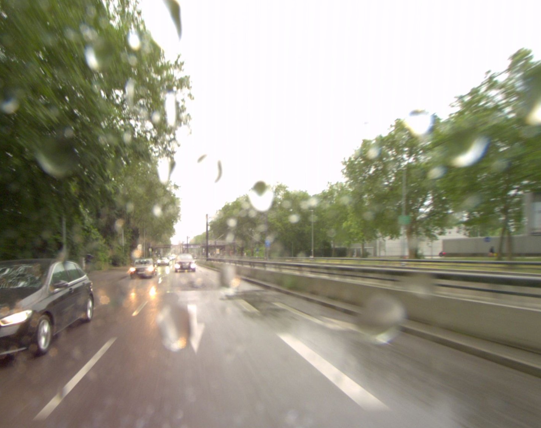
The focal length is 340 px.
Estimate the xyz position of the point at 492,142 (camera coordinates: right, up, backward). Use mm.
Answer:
(14326, 4527, -28982)

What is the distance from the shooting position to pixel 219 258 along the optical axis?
2915 cm

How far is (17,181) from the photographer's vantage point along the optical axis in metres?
12.9

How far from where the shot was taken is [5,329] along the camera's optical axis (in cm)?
402

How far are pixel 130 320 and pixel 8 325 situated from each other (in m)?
4.07

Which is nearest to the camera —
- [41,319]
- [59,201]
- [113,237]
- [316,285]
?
[41,319]

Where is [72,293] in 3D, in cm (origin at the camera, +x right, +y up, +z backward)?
(-401, -158, -613)

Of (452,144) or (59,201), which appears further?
(452,144)

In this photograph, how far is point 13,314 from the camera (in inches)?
162

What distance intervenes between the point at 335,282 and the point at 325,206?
7160 cm

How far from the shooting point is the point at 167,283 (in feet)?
58.2

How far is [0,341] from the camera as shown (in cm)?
378

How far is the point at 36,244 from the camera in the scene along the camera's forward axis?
18.6 metres

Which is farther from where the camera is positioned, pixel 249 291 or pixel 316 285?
pixel 316 285

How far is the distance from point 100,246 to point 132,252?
95.1 feet

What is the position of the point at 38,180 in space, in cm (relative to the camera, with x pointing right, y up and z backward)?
(-1070, 168, -1413)

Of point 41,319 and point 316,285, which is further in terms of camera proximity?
point 316,285

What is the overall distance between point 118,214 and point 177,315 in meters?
34.1

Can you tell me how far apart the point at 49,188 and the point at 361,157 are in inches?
1781

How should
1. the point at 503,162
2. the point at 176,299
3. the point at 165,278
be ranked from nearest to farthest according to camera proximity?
the point at 176,299, the point at 165,278, the point at 503,162

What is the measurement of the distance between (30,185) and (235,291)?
1322 centimetres

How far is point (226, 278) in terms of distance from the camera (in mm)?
11623

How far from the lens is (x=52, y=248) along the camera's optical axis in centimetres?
2022
